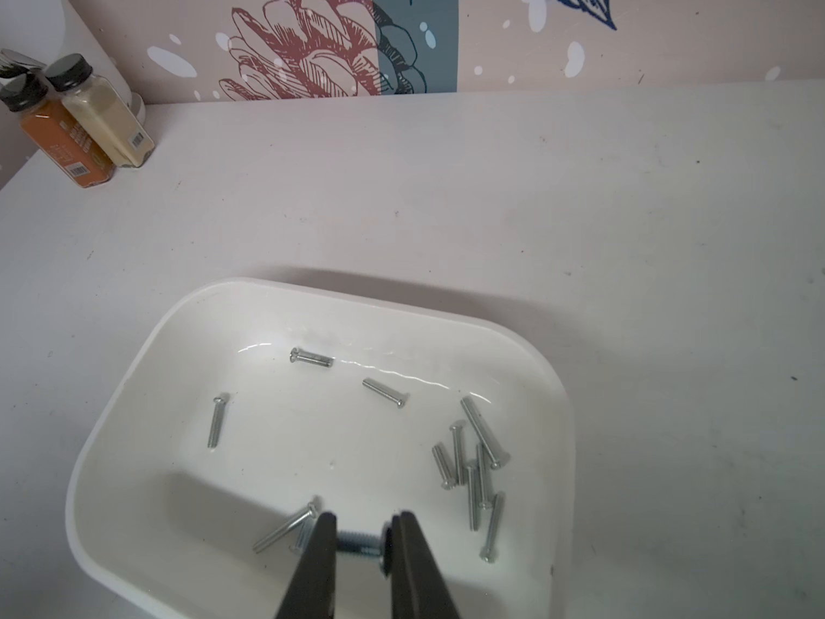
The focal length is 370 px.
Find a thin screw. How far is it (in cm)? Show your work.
Location: (297, 353)
Opposite edges: (290, 354), (332, 360)
Apparent size = sqrt((332 - 290)**2 + (360 - 354)**2) = 42 px
Actual size ~ 3.4 cm
Distance = focal length * actual size / apparent size = 370 * 3.4 / 42 = 30.0 cm
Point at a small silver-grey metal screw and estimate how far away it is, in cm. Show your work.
Location: (369, 382)
Opposite edges: (362, 382), (405, 402)
Apparent size = sqrt((405 - 362)**2 + (402 - 382)**2) = 47 px
Actual size ~ 3.3 cm
Distance = focal length * actual size / apparent size = 370 * 3.3 / 47 = 26.0 cm
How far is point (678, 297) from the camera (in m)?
0.256
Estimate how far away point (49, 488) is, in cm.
27.2
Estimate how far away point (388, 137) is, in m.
0.401
